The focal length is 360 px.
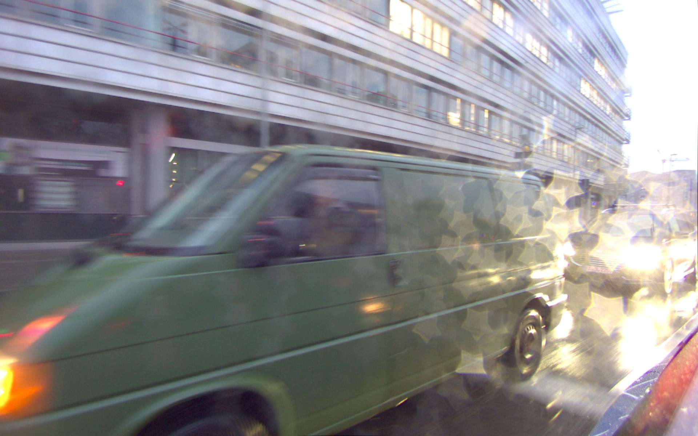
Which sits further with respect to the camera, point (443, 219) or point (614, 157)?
point (614, 157)

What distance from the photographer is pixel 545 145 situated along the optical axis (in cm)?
2677

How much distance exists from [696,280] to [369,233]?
10.1m

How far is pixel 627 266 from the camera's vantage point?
6975 millimetres

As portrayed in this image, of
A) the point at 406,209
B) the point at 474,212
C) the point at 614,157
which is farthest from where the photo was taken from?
the point at 614,157

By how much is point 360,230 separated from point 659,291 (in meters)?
7.83

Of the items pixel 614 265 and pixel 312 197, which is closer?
pixel 312 197

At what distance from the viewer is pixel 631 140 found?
51.0m

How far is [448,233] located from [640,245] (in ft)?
22.2

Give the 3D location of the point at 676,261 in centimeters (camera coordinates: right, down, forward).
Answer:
(647, 88, 702)

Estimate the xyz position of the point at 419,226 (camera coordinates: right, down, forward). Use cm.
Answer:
(49, 8, 236)

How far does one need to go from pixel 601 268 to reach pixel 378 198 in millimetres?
7015

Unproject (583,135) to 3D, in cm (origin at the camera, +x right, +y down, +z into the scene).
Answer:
(2207, -694, 3333)

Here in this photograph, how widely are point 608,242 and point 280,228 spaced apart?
7.12m

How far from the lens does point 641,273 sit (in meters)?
6.97

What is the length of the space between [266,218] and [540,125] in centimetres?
2917

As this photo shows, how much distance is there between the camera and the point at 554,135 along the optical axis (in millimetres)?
28648

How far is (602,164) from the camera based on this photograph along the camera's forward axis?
38.8 metres

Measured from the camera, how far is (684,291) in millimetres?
7064

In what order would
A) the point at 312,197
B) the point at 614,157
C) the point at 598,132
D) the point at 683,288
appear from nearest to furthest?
the point at 312,197, the point at 683,288, the point at 598,132, the point at 614,157

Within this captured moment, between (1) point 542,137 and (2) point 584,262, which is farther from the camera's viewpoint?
(1) point 542,137

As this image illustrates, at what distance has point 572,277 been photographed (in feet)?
24.8

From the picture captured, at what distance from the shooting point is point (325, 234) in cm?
241
